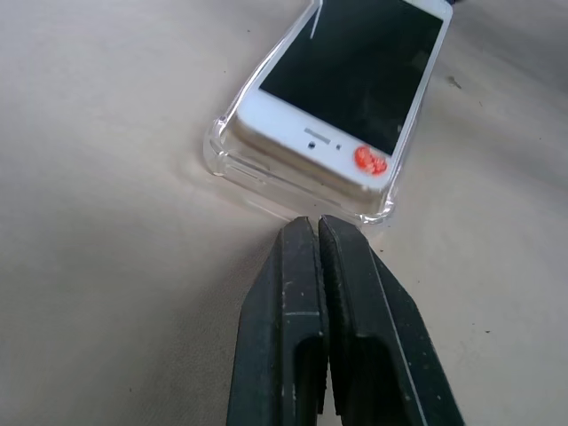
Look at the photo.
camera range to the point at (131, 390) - 7.6 cm
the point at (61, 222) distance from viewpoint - 9.1 cm
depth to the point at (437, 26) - 15.4 cm
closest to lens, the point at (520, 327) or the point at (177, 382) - the point at (177, 382)
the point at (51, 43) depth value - 11.4 cm
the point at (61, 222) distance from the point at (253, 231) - 5.1 cm
